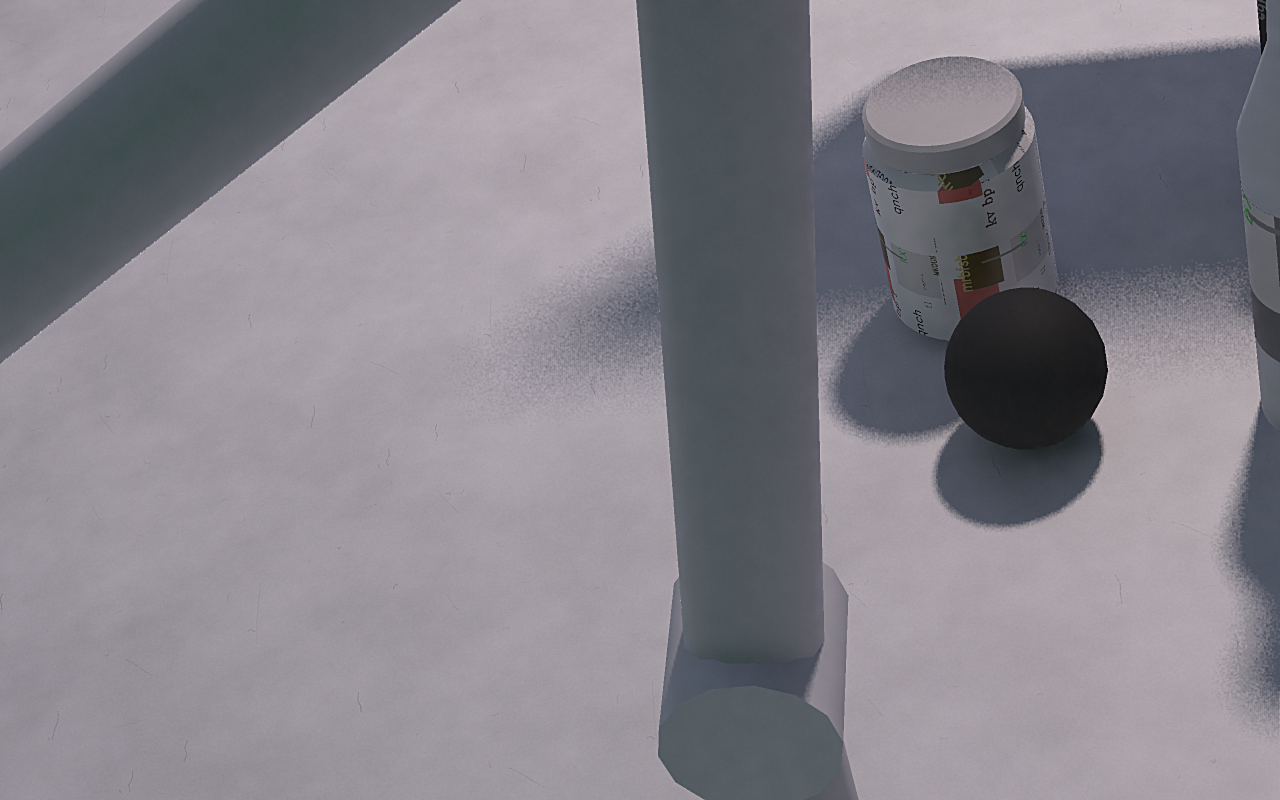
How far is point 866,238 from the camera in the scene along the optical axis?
123.2 centimetres

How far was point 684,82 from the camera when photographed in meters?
0.648

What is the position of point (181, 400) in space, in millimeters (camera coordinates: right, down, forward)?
(-218, 0, 1255)

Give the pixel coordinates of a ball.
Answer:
(1025, 368)

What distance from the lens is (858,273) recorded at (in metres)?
1.214

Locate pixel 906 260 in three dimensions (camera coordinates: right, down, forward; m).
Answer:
(0.115, -0.060, 1.136)

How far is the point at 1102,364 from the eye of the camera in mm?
1071

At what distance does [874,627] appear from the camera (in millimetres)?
1043

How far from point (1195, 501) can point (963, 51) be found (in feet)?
1.160

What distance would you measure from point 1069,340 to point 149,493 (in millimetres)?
429

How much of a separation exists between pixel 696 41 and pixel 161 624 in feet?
1.890

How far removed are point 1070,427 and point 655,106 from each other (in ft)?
1.483

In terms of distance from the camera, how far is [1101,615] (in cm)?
102.1

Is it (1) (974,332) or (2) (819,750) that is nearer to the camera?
(2) (819,750)

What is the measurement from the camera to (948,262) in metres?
1.124

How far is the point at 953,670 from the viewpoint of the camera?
1017 mm

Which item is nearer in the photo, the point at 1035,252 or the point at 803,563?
the point at 803,563

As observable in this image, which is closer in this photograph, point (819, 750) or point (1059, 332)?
point (819, 750)
